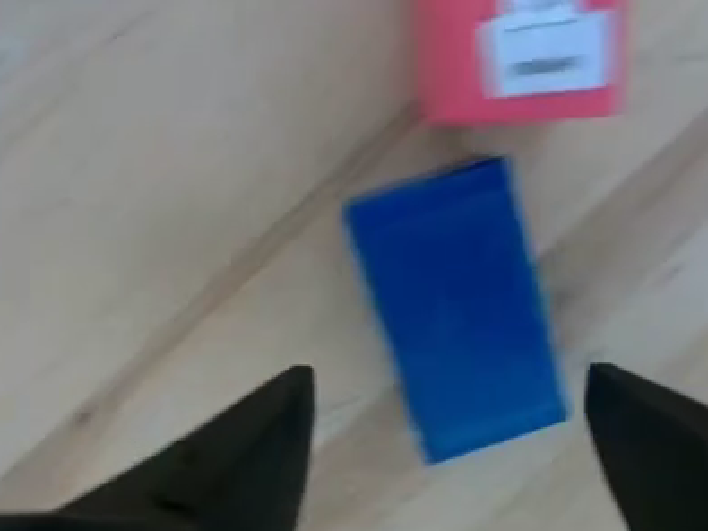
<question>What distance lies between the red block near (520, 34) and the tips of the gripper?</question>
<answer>From the fingertips, the distance to the red block near (520, 34) comes to 62 millimeters.</answer>
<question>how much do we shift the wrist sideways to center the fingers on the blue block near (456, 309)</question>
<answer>The lateral move that lines the hand up with the blue block near (456, 309) is 3 millimeters to the right.</answer>
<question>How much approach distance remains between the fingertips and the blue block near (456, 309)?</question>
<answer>The axial distance from the jaws to the blue block near (456, 309) is 17 millimeters.</answer>
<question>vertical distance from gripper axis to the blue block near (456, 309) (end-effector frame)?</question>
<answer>Viewed through the wrist-mounted camera, the blue block near (456, 309) is displaced vertically from the gripper's boresight by 8 millimeters up.</answer>
